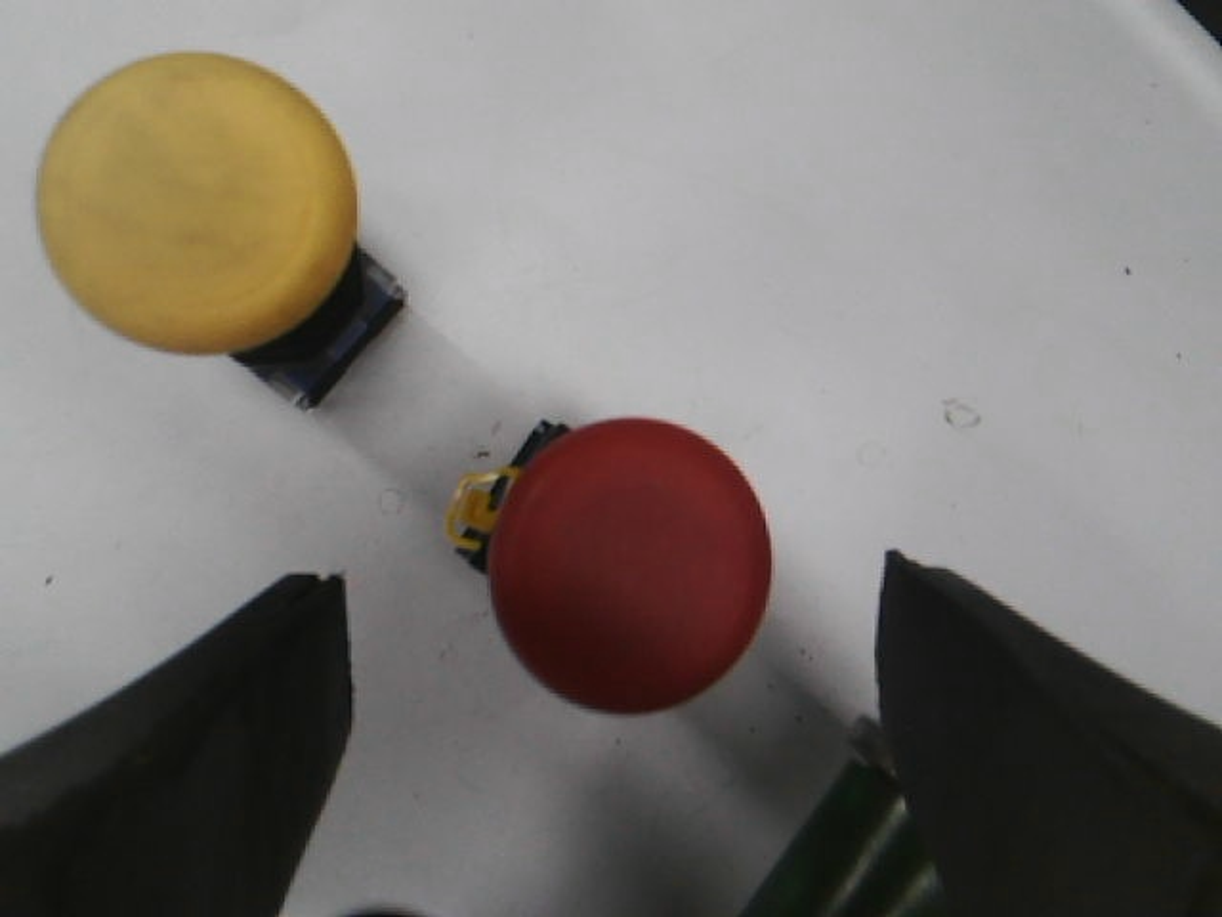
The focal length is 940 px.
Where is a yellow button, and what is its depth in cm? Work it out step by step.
Location: (197, 186)
Endpoints: (197, 54), (197, 352)
Size in the image = 352 - 54 = 298 px
Real size ≈ 3.7 cm
Distance = focal length · real size / size in the image = 940 · 3.7 / 298 = 11.7 cm
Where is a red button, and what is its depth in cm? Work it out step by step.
Location: (631, 562)
Endpoints: (584, 704), (677, 427)
Size in the image = √((677 - 584)² + (704 - 427)²) = 292 px
Real size ≈ 3.8 cm
Distance = focal length · real size / size in the image = 940 · 3.8 / 292 = 12.2 cm
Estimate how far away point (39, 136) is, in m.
0.184
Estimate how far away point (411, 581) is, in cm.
19.1
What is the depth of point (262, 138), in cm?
11.8
